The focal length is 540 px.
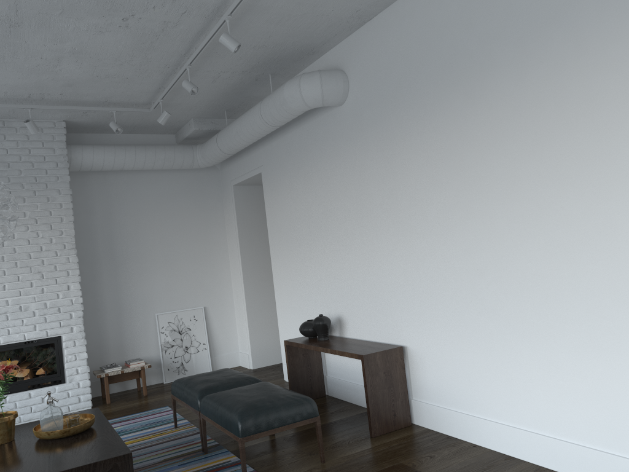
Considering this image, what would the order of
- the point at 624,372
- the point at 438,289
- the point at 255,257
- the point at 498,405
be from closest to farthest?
the point at 624,372 < the point at 498,405 < the point at 438,289 < the point at 255,257

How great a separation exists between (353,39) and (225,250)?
3823mm

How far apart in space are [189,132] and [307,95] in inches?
103

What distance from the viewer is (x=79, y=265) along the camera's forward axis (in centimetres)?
661

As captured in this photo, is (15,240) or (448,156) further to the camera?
(15,240)

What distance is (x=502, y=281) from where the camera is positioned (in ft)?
11.2

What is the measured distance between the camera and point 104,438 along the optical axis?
3452 mm

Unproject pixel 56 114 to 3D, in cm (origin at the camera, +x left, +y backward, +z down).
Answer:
(277, -587, -131)

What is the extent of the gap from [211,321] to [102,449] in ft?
13.5

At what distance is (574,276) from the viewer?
298cm

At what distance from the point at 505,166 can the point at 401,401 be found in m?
1.99

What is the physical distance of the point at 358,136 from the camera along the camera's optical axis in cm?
464

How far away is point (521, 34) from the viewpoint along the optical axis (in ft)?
10.3

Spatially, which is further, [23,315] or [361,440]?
[23,315]

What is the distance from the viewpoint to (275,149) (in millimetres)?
6038

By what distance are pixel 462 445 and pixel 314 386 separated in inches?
75.2

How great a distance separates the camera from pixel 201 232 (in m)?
7.39

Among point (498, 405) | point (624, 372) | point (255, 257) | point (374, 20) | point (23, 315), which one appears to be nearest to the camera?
point (624, 372)

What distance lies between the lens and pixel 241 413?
3.51 meters

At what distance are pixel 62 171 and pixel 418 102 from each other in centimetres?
414

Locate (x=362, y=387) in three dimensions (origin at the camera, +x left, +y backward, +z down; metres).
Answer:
(-0.43, -4.87, 1.36)

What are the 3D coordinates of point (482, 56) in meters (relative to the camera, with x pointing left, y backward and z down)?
(-1.05, -3.41, -1.12)

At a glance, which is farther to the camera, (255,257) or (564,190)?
(255,257)
